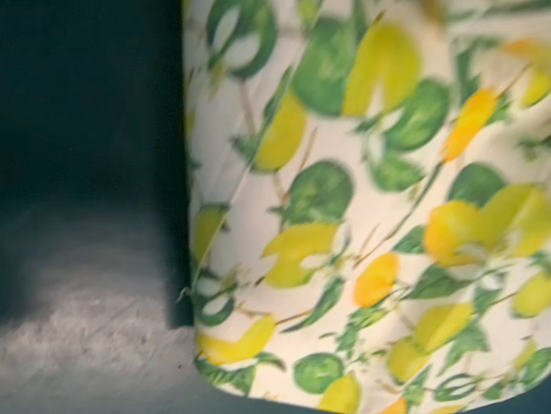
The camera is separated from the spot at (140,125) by 117 mm.
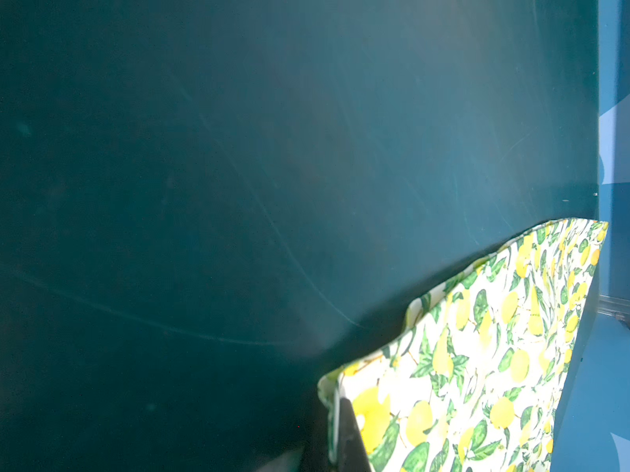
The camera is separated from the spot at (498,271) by 156 mm.
